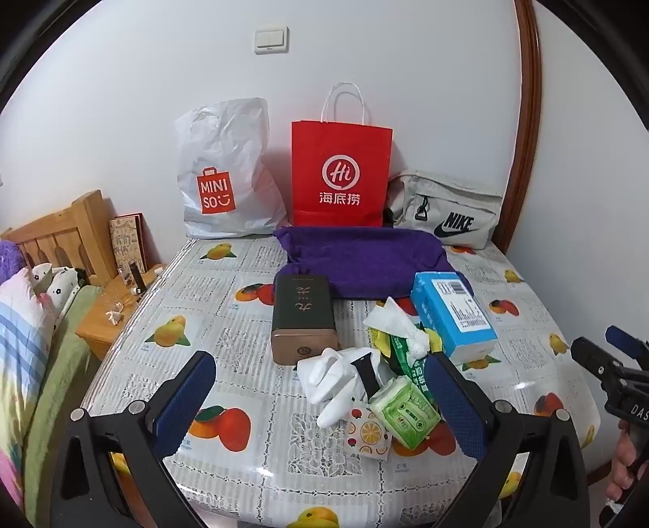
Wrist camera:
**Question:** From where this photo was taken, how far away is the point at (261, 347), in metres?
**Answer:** 0.340

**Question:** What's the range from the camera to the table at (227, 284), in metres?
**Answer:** 0.443

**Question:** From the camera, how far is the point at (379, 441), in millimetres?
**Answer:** 224

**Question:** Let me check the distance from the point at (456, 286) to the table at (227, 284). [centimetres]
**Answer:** 40.8

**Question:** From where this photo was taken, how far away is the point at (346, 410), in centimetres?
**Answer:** 23.7

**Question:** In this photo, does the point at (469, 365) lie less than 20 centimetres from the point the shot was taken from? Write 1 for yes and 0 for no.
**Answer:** 0

